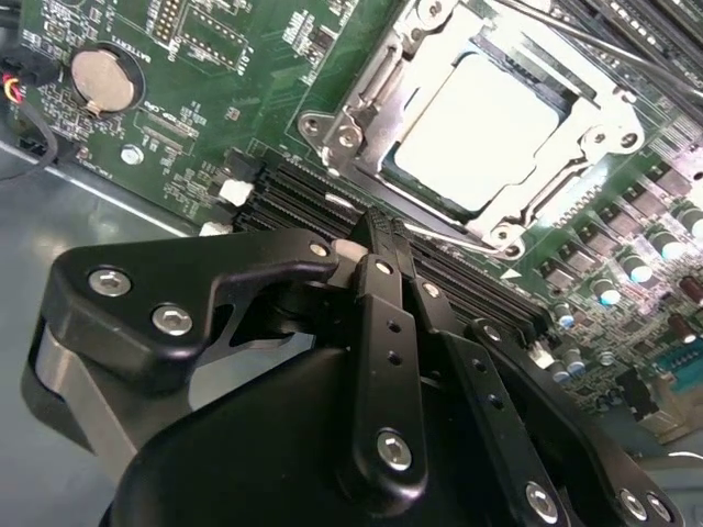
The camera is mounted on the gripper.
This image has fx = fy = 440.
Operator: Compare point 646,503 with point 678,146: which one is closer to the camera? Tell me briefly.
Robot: Point 646,503, I think.
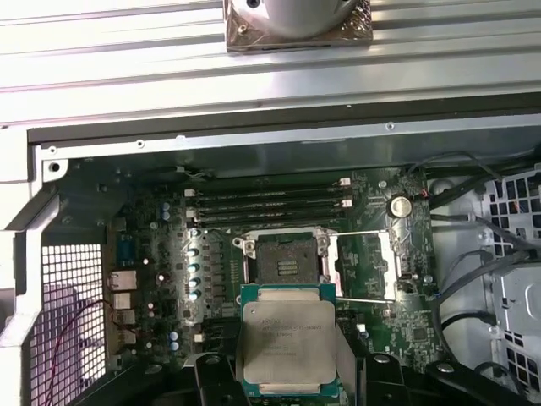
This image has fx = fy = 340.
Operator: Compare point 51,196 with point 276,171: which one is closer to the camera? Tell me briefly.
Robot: Point 51,196, I think.
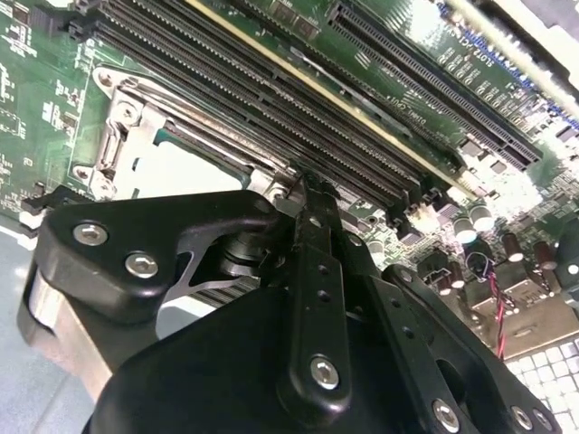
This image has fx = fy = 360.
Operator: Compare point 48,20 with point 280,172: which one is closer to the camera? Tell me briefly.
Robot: Point 48,20, I think.
